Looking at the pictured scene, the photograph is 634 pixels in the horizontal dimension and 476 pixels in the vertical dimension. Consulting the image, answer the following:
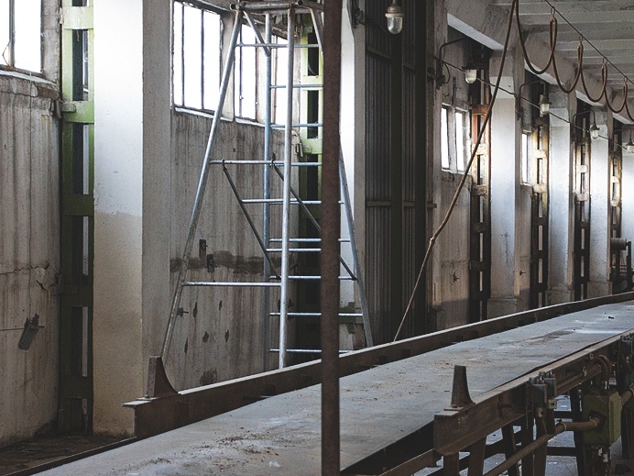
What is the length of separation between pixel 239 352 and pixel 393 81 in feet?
11.6

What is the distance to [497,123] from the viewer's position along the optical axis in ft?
54.3

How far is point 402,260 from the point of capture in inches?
440

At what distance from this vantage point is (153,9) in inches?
292

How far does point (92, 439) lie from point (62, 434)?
0.32 m

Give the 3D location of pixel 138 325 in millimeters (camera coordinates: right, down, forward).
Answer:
(-1260, 617, 7309)

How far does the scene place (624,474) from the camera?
685 centimetres

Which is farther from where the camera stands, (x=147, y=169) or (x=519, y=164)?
(x=519, y=164)

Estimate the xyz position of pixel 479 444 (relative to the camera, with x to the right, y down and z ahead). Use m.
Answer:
(0.65, 0.82, 4.03)

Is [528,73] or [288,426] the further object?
[528,73]

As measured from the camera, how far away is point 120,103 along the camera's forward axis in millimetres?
7374

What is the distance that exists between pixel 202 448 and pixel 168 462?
240 mm

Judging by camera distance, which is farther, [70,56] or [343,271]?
[343,271]

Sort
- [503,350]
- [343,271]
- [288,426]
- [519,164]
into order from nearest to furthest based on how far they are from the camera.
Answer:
[288,426] < [503,350] < [343,271] < [519,164]

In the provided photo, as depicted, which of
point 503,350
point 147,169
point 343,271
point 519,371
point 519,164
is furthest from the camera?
point 519,164

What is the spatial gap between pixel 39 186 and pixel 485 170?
32.2 ft

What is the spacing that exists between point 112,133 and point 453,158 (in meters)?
9.34

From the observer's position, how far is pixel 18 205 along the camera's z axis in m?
7.08

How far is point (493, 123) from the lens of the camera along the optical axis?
54.1 ft

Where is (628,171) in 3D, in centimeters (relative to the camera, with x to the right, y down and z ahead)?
(814, -172, 2646)

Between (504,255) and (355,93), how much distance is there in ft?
23.5

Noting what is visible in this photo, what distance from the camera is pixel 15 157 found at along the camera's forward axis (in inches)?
278

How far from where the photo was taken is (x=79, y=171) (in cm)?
758
